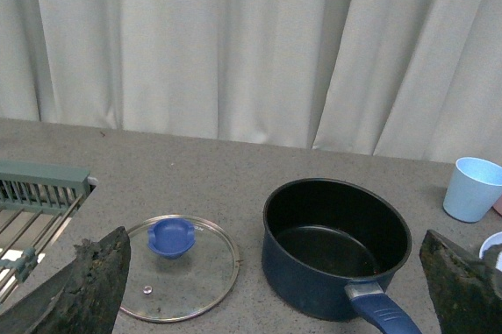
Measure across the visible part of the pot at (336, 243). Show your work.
True span ~ 14.5 cm
Opposite edges: (340, 320), (402, 218)
Span in the image = sqrt((402 - 340)**2 + (320 - 218)**2) = 119 px
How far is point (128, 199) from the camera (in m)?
0.562
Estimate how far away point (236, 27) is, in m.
0.619
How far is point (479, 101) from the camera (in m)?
0.638
